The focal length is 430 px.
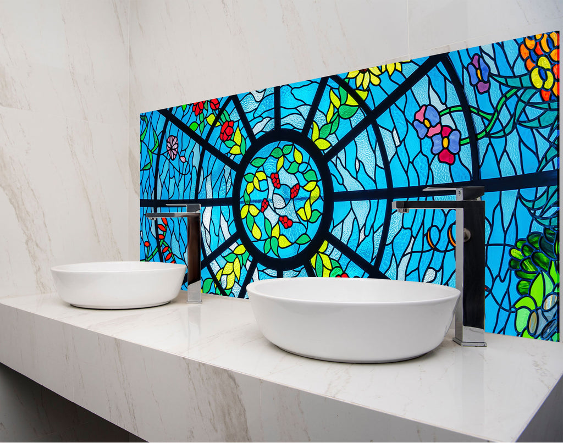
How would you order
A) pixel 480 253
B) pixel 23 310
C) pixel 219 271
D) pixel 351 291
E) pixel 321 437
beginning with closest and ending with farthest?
pixel 321 437 < pixel 480 253 < pixel 351 291 < pixel 23 310 < pixel 219 271

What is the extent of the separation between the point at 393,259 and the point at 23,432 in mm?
1596

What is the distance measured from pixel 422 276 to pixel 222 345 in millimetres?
589

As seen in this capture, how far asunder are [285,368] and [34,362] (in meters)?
0.95

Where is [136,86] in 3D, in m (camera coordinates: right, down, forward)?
(-0.69, -0.64, 2.05)

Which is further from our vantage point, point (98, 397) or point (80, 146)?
point (80, 146)

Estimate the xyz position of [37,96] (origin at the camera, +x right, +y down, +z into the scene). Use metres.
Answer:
(-1.01, -0.51, 1.77)

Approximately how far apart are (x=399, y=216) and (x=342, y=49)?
0.57 m

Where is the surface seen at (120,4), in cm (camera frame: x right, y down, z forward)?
(-78, -105, 208)

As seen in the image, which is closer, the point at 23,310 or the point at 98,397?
the point at 98,397

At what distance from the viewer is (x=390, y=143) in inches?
50.4

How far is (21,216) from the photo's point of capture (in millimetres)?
1719

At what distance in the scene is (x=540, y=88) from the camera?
1.05 meters

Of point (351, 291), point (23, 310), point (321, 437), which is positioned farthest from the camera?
point (23, 310)

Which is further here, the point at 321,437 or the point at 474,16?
the point at 474,16

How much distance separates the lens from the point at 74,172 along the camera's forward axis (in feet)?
6.18

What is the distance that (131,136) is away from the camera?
6.84 ft

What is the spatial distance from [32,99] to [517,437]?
1.95 meters

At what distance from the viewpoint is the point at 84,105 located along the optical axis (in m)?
1.93

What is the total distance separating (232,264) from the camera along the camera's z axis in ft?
5.42

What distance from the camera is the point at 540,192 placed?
1049 millimetres

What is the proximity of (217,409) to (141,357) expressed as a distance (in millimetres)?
260

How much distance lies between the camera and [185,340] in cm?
108
